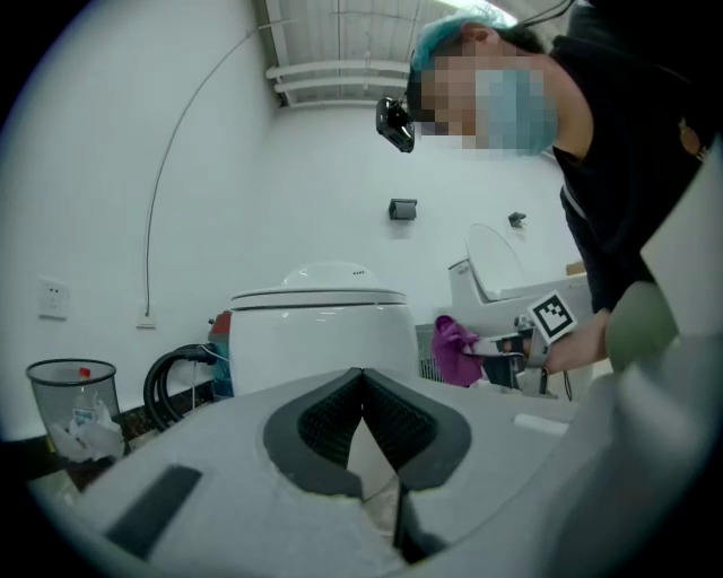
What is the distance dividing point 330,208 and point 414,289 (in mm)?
778

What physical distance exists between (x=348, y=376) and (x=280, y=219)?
122.9 centimetres

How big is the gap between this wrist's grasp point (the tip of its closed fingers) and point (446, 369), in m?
0.24

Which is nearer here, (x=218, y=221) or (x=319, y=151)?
(x=218, y=221)

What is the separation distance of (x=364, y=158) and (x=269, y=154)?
840 millimetres

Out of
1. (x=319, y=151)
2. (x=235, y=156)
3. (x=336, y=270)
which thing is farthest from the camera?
(x=319, y=151)

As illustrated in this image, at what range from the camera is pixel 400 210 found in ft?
3.35

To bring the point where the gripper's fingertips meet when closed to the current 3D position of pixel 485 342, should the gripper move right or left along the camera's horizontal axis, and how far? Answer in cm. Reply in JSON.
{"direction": "right", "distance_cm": 19.6}

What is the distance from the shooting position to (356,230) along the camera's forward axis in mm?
1079

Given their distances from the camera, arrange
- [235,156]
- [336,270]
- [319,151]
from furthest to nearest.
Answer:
1. [319,151]
2. [235,156]
3. [336,270]

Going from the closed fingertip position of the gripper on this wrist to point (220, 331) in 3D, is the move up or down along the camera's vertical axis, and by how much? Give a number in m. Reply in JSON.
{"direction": "down", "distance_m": 0.122}

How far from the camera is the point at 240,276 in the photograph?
3.199 feet

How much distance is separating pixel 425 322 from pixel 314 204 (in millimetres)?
1074

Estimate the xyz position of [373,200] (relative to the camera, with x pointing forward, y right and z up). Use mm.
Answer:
(1120, 76, 605)

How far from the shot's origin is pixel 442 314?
3.338ft

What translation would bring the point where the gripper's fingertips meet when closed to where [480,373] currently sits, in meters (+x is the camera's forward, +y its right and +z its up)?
(0.130, 0.195, -0.097)

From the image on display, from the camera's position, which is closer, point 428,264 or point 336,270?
point 336,270

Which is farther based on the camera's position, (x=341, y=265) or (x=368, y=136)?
(x=368, y=136)

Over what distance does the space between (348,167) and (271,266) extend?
93.8 cm

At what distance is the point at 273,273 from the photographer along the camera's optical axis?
3.294 feet

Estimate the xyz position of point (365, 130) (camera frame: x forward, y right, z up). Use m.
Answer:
(1.251, 0.027, 1.448)

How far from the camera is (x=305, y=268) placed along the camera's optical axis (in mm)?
690

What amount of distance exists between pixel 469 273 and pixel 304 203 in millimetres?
1108

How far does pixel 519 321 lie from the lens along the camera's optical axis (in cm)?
23.1

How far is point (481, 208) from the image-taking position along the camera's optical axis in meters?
1.17

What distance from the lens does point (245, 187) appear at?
998 millimetres

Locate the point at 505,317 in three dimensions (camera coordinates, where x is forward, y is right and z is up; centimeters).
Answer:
(53.4, 54.6, -12.1)
